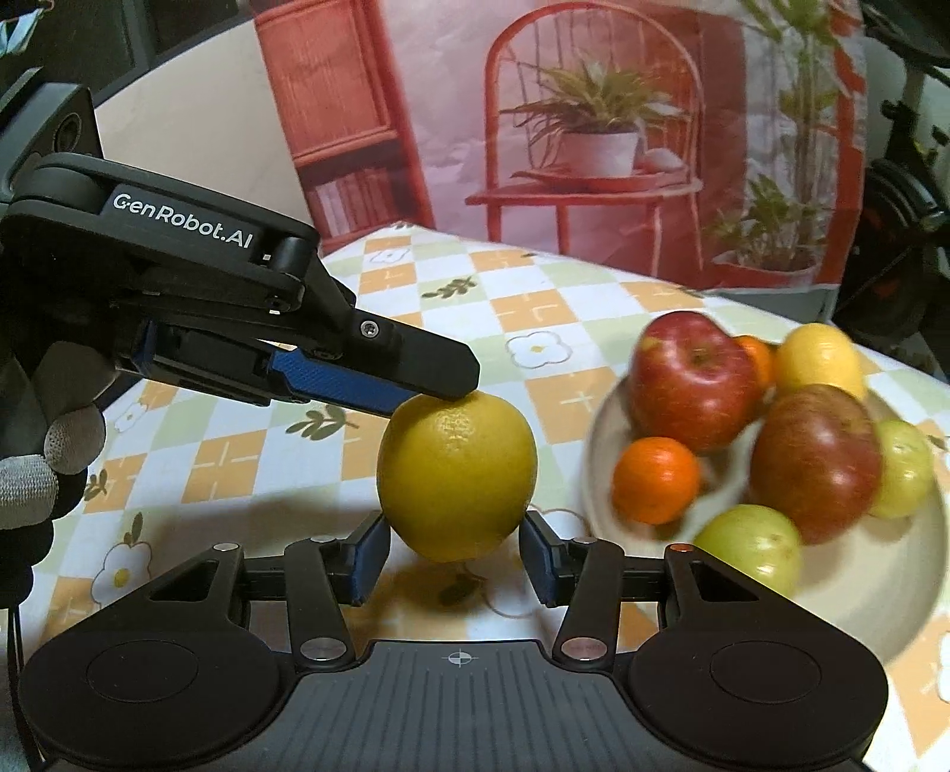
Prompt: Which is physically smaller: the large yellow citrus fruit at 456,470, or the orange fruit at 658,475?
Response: orange fruit

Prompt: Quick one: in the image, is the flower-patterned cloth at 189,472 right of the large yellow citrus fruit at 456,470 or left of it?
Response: left

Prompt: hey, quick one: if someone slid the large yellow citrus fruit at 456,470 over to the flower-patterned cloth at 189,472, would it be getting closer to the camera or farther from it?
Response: farther

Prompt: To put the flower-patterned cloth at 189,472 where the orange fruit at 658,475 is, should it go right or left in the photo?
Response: right

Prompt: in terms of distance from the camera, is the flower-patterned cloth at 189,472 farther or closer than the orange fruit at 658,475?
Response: farther

